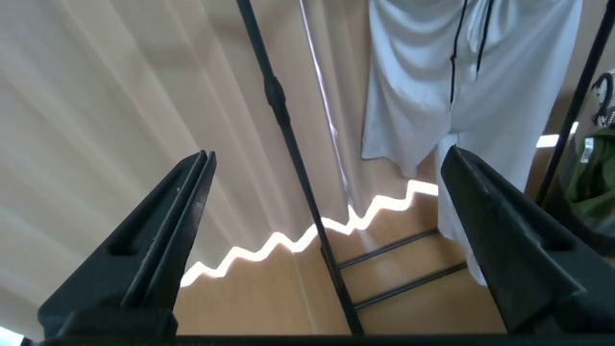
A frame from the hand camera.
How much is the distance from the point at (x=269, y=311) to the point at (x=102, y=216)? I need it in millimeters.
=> approximately 607mm
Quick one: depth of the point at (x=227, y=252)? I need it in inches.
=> approximately 44.3in
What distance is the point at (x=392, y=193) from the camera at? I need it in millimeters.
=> approximately 1204mm
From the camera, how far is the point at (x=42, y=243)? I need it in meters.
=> approximately 0.888m
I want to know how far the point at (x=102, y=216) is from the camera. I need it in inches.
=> approximately 34.4in
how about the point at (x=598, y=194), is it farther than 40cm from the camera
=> yes
